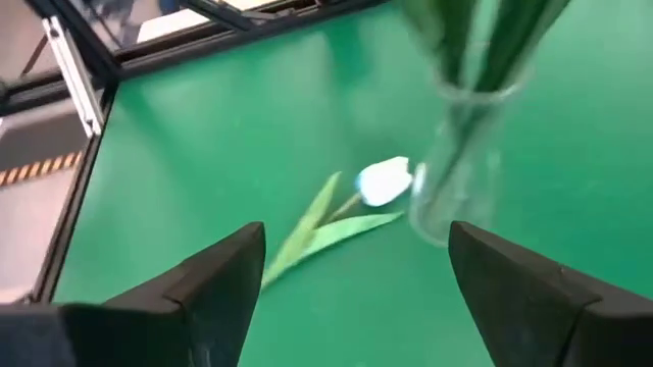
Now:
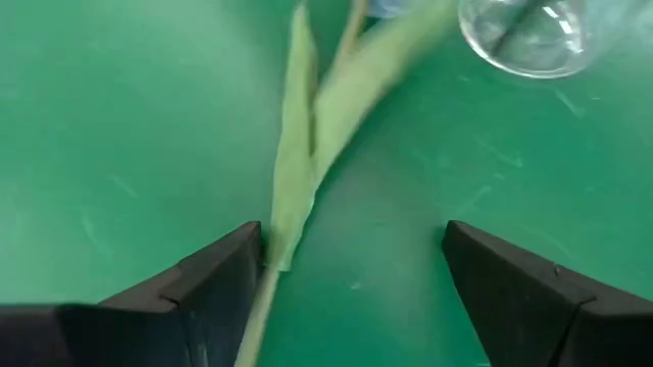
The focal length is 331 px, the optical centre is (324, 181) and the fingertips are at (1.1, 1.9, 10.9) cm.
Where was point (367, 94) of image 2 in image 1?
[348, 231]
